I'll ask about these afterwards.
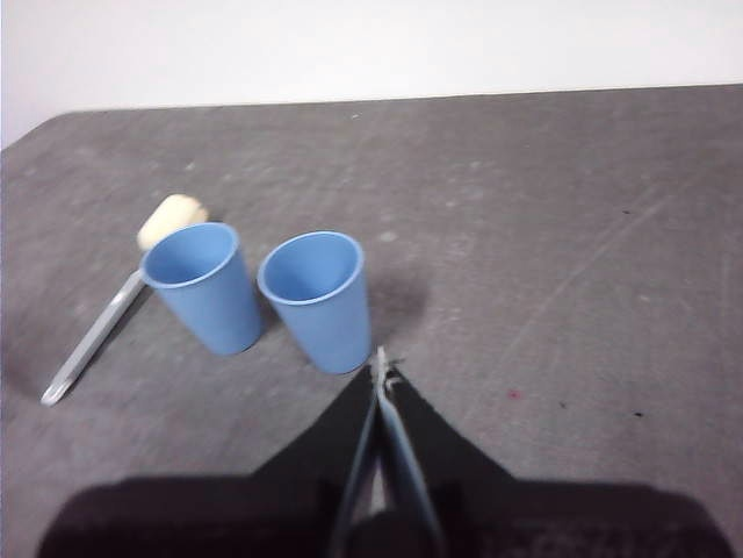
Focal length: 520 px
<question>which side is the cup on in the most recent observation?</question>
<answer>Left.</answer>
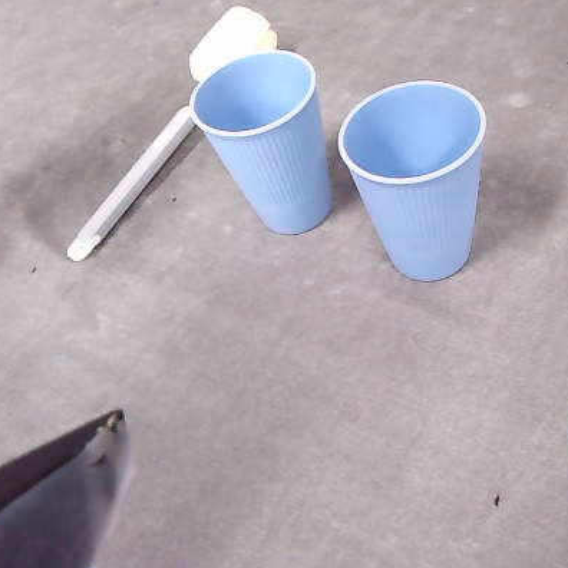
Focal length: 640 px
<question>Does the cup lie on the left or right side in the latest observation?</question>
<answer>Right.</answer>
